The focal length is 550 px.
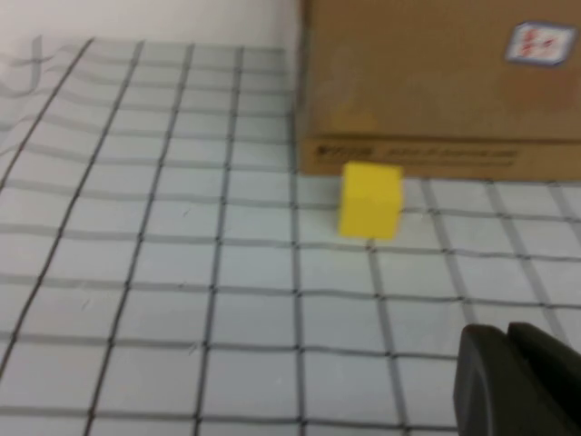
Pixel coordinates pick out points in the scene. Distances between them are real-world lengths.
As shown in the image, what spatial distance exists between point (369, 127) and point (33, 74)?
0.32m

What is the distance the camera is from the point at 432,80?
349mm

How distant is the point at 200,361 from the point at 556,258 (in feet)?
0.77

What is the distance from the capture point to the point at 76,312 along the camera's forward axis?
30.4cm

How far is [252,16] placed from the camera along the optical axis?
0.54 meters

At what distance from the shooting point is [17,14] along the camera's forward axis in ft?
1.75

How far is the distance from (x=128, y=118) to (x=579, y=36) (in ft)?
1.09

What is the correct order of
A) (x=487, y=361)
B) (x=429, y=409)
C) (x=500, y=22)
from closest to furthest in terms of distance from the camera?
(x=487, y=361), (x=429, y=409), (x=500, y=22)

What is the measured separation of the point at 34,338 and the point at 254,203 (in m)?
0.16

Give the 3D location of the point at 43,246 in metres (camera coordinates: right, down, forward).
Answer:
(-0.150, 0.013, 0.340)

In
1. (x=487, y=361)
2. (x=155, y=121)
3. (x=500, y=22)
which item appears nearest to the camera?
(x=487, y=361)

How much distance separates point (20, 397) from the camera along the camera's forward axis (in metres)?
0.26

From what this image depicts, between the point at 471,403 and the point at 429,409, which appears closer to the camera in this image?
the point at 471,403

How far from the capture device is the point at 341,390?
27.6cm

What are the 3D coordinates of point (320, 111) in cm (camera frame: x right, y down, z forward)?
(2.2, -7.6, 36.4)

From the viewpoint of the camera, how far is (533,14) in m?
0.32

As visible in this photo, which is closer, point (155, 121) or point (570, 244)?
point (570, 244)

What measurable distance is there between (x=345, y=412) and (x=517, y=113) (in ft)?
0.76

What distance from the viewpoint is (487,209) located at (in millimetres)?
389

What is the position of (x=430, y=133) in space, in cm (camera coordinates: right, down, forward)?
(9.9, -6.4, 38.0)

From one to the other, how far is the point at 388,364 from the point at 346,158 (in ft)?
0.53

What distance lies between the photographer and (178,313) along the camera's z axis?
306mm

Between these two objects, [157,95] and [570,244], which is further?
[157,95]
